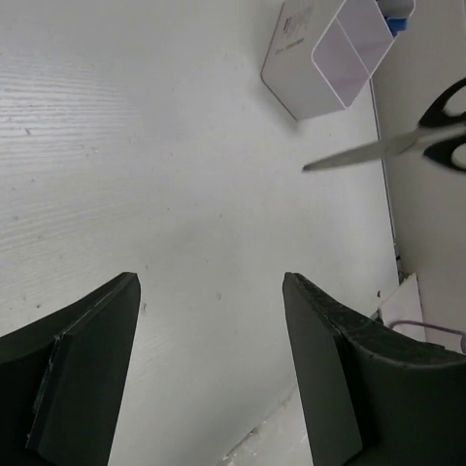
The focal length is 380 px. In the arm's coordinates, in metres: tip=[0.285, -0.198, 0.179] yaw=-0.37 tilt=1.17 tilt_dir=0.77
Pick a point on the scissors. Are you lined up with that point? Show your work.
Scissors: pixel (379, 150)
Going straight down, the gripper lands at: (48, 279)
Offset right in the picture ≈ 0.189 m
Offset up in the picture ≈ 0.099 m
Picture right, in the arm's axes = (cos(yaw), sin(yaw)) = (cos(-0.37), sin(-0.37)) = (0.932, -0.362)
Picture up, in the arm's axes = (-sin(yaw), cos(yaw)) = (0.362, 0.932)
Move = offset right · picture right + offset up · picture up = 0.189 · (0.932, -0.362) + 0.099 · (0.362, 0.932) = (0.212, 0.024) m
Target = tip + move = (0.285, -0.198) + (0.212, 0.024) = (0.497, -0.174) m
Distance to move = √(0.212² + 0.024²) = 0.213 m
Lined up (within 0.02 m)? 0.213 ≥ 0.02, so no
